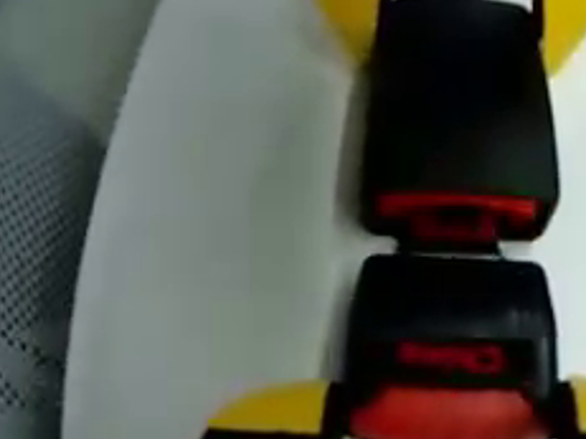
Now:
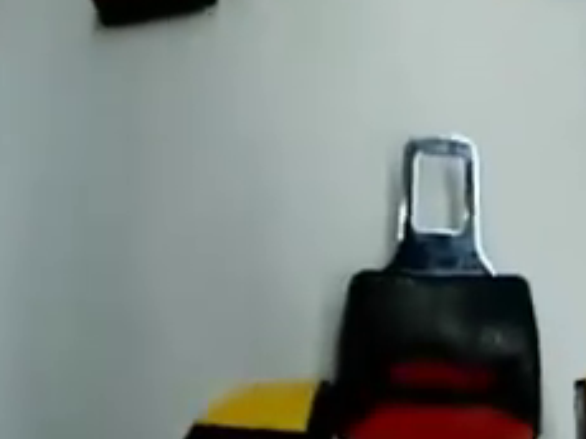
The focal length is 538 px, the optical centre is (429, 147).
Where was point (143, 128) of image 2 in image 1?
out of view
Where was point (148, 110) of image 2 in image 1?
out of view
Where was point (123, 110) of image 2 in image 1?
out of view
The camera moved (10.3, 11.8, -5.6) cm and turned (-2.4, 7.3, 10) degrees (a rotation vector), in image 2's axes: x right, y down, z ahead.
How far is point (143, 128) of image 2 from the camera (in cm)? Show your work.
In image 1: out of view, so can't triangulate
Estimated depth ≈ 16.5 cm
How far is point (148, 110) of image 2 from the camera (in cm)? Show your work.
In image 1: out of view, so can't triangulate
Estimated depth ≈ 16.8 cm
